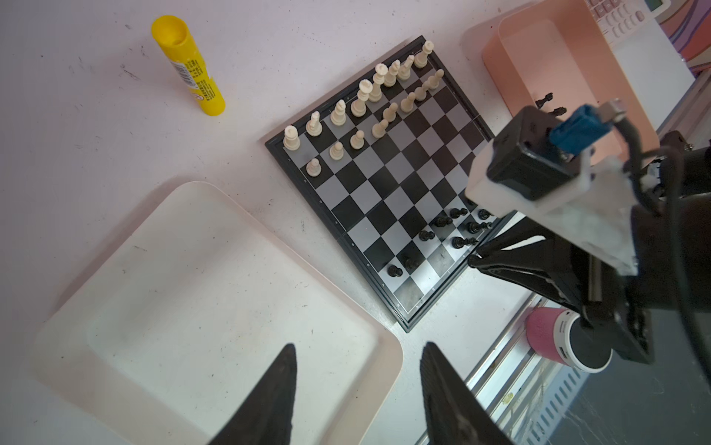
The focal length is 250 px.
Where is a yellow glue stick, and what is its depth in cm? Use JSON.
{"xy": [169, 30], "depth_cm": 19.0}
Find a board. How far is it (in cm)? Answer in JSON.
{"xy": [379, 193], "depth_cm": 28.8}
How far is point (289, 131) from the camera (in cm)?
24.7
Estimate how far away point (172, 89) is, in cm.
27.3
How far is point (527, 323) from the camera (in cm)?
33.4
